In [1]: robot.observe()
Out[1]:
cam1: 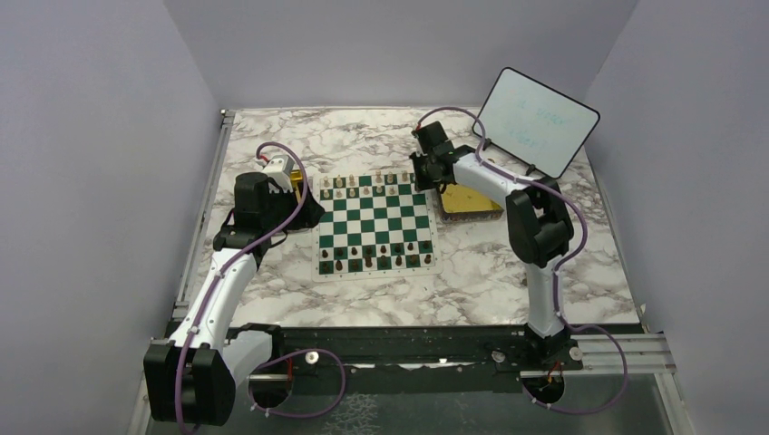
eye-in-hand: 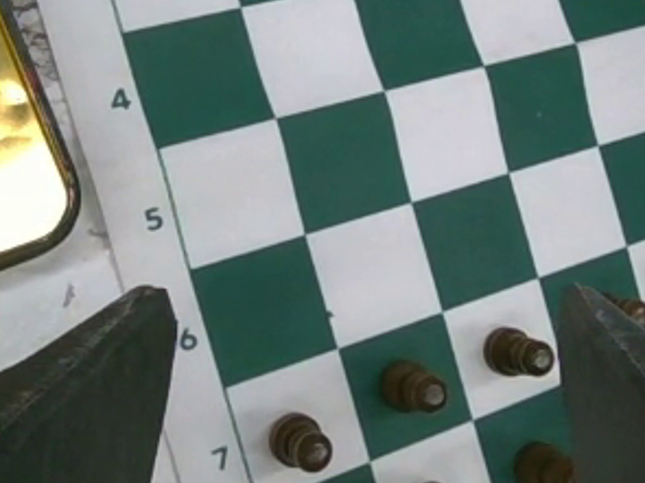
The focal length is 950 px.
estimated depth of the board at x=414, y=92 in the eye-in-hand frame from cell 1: 30.8 cm
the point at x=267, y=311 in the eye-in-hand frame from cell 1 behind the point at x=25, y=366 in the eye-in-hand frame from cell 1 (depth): 18.0 cm
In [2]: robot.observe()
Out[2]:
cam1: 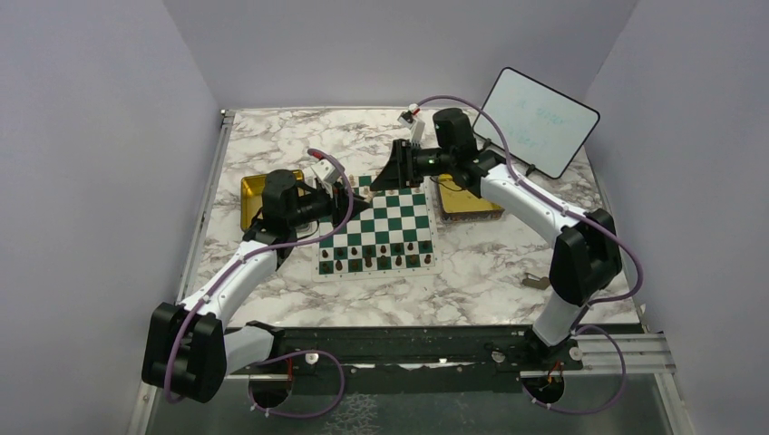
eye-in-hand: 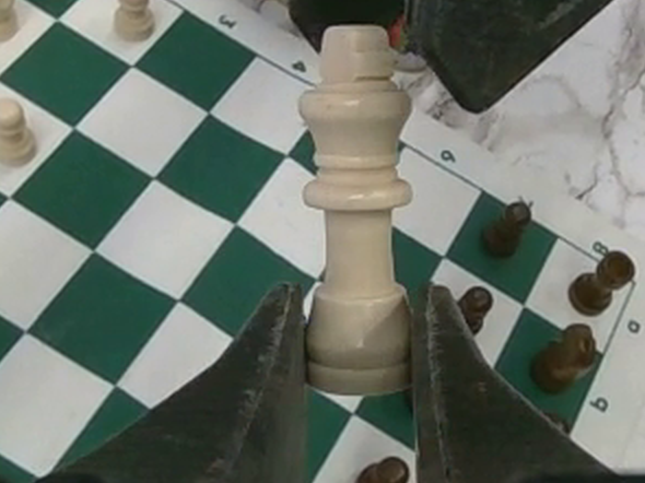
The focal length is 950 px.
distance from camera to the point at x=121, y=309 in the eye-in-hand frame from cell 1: 13.6 cm
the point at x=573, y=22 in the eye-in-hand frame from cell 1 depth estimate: 32.5 cm
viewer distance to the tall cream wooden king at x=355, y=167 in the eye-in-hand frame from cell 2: 13.9 cm
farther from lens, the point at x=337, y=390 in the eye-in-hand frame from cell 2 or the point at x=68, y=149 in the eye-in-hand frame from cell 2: the point at x=68, y=149 in the eye-in-hand frame from cell 2
